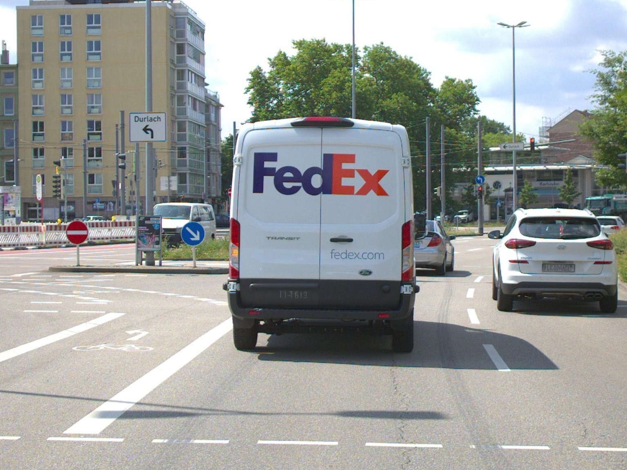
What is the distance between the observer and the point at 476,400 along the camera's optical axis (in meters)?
11.7

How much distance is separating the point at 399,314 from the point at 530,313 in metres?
8.00

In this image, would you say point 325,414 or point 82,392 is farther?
point 82,392

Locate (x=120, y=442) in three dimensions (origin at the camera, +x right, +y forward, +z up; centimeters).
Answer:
(-129, 935, -138)

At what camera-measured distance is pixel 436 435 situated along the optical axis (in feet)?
32.3

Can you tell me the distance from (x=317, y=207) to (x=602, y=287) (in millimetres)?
8174

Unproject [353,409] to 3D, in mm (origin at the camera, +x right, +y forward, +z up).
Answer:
(319, 11055, -1373)

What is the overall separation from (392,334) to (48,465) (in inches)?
282

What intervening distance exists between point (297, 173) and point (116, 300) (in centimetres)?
947

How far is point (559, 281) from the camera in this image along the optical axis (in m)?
21.1

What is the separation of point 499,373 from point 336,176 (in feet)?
8.37

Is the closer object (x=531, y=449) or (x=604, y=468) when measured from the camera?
(x=604, y=468)

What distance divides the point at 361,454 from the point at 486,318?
12035 mm

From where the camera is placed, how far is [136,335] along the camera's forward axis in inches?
672

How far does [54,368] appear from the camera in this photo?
13647mm

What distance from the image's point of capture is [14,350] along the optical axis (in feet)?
50.3

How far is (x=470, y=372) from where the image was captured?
13.8m

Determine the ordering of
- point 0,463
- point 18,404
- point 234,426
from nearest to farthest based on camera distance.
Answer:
point 0,463
point 234,426
point 18,404

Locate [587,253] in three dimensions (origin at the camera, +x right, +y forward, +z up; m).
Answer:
(4.12, 21.06, -0.28)

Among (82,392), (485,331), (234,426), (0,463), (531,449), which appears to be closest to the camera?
(0,463)

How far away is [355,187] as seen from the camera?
14232 mm

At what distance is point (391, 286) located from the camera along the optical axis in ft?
46.7
